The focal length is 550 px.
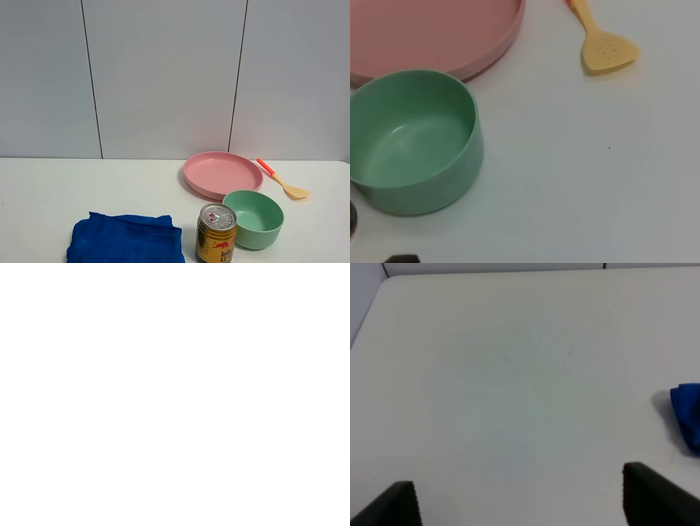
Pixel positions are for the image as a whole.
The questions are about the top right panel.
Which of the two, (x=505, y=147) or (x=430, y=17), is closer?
(x=505, y=147)

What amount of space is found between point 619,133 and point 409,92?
18.0 cm

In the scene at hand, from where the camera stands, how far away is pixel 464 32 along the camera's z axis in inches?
22.26

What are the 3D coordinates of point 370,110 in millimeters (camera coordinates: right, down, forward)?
(-127, -17, 468)

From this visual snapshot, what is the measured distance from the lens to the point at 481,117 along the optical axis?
1.626ft

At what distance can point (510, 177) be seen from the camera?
45.0 centimetres

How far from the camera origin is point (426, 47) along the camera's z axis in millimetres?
557

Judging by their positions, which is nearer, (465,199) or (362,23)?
(465,199)

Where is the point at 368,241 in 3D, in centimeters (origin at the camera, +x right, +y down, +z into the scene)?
(-11.9, 8.4, 42.8)

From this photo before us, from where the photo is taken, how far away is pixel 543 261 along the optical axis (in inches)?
15.69

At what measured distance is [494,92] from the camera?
51.4cm

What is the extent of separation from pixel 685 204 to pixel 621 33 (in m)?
0.200

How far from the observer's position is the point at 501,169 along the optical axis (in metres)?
0.457

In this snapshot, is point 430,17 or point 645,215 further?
point 430,17

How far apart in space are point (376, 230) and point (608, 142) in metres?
0.198

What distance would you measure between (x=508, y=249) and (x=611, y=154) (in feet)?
0.384

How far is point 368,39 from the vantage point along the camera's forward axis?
0.573 m

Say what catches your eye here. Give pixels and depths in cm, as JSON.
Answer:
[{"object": "spatula", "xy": [588, 15], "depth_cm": 56.1}]
